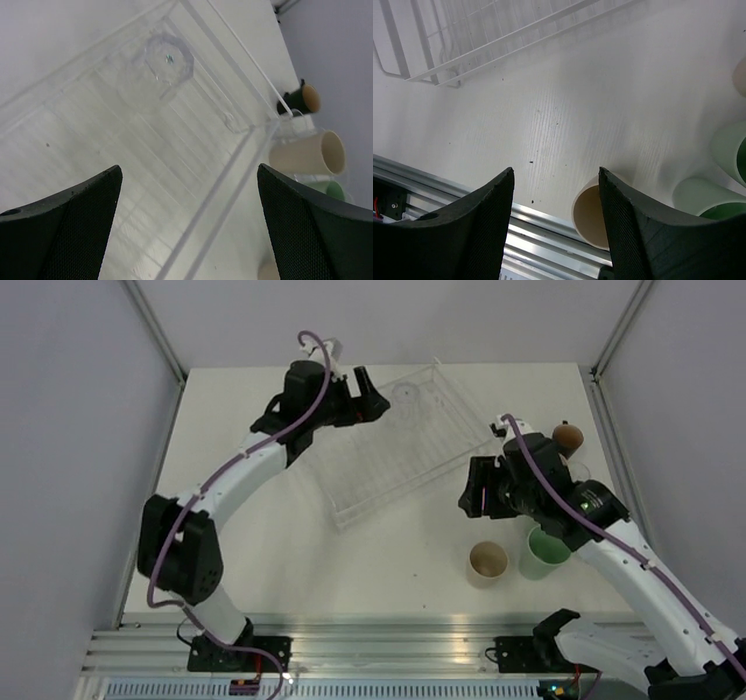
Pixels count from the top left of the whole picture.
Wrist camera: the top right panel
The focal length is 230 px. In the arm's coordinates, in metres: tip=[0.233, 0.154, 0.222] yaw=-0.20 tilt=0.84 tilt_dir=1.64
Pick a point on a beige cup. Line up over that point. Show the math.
Beige cup: pixel (590, 219)
Where the gripper would land: (596, 144)
Gap right in the picture ≈ 0.001 m
Gap up in the picture ≈ -0.087 m
Picture right, in the arm's axes = (cos(yaw), sin(yaw)) = (cos(-0.20), sin(-0.20)) = (0.980, -0.199)
Picture up, in the arm's axes = (-sin(yaw), cos(yaw)) = (0.199, 0.980)
Move = gap right × picture right + gap up × picture up = 0.001 × (0.980, -0.199) + (-0.087) × (0.199, 0.980) = (-0.016, -0.085) m
New position = tip + move = (0.233, 0.154) + (-0.016, -0.085) = (0.217, 0.069) m
Distance to move = √((-0.016)² + (-0.085)²) = 0.086 m
Lined up before moving (within 0.02 m)? 0.086 ≥ 0.02, so no
